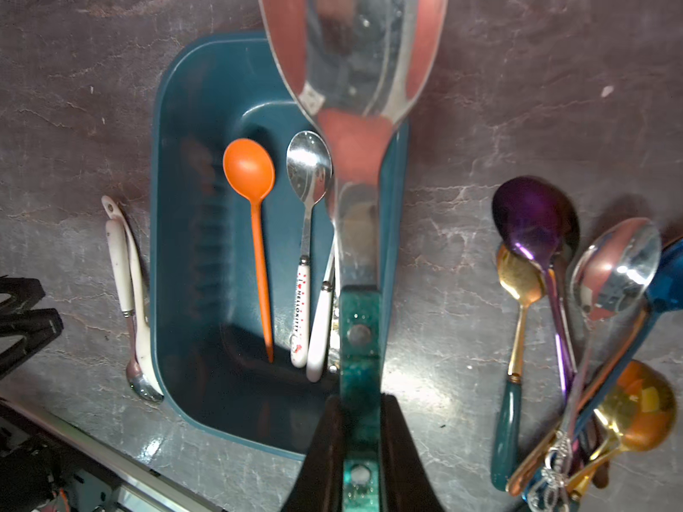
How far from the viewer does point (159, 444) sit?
31.7 centimetres

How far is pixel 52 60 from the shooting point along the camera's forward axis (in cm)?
29.7

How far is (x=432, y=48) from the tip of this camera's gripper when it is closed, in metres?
0.102

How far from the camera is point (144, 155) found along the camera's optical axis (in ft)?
0.919

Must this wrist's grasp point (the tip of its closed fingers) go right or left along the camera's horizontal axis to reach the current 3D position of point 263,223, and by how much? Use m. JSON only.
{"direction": "left", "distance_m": 0.073}

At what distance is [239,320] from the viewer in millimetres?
267

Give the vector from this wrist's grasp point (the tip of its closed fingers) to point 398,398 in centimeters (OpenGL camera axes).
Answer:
(4.1, -6.1, -14.2)

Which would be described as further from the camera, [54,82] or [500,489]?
[54,82]

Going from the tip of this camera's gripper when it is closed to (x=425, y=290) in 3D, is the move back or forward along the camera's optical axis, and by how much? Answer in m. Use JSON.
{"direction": "forward", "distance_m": 0.125}

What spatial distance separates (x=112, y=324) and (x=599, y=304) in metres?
0.428

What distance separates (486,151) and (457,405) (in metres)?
0.184

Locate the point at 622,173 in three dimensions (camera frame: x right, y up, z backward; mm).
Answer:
(187, 51, -177)

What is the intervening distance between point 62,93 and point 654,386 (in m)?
0.549

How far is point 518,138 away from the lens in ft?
0.628

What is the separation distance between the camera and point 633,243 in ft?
0.535

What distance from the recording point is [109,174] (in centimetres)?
29.3

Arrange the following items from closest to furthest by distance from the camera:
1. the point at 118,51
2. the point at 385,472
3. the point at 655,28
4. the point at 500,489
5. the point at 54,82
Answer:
the point at 385,472, the point at 655,28, the point at 500,489, the point at 118,51, the point at 54,82

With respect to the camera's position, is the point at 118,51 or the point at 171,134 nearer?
the point at 171,134

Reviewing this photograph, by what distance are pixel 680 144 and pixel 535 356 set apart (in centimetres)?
15.8

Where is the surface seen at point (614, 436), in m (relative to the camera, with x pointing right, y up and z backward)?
(0.187, -0.115, -0.185)

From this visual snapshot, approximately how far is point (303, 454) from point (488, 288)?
169 mm

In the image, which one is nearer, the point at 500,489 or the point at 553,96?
the point at 553,96

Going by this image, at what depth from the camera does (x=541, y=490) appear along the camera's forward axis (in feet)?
0.644

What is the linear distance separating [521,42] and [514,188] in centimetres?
9.2

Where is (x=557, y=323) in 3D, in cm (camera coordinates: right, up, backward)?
(15.0, -4.3, -18.9)

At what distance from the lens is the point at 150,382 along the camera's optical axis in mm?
282

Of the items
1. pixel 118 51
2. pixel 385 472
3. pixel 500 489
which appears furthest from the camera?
pixel 118 51
